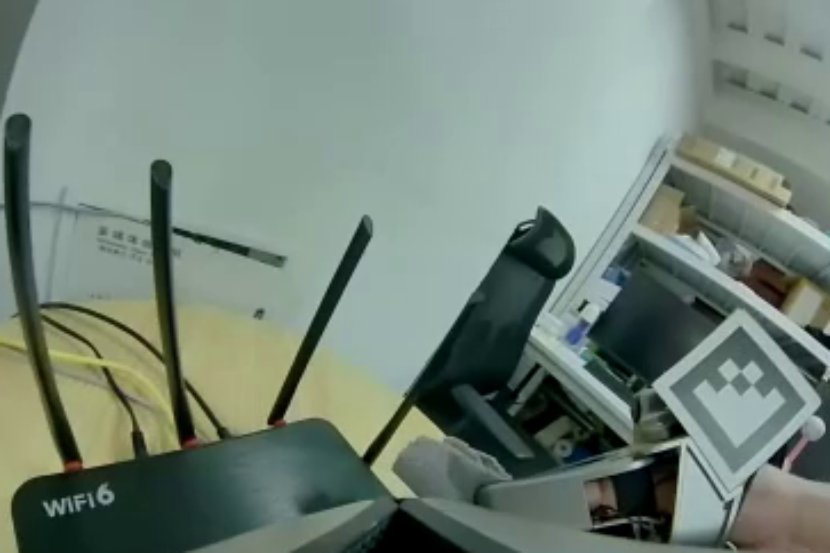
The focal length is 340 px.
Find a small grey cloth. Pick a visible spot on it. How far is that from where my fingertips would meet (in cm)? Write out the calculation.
Where the fingertips would meet: pixel (426, 479), depth: about 11.0 cm
Small grey cloth: pixel (444, 469), depth: about 22.4 cm
Forward = object depth - fingertip depth = 22.4 - 11.0 = 11.4 cm
Right of the fingertips: about 2.0 cm
Down from the fingertips: about 4.8 cm
Distance = sqrt(forward^2 + right^2 + down^2) = sqrt(11.4^2 + 2.0^2 + 4.8^2) = 12.5 cm
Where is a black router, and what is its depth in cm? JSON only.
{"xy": [186, 485], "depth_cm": 18.7}
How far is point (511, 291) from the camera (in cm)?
111.8
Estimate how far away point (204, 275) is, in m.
0.42
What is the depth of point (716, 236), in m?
1.66
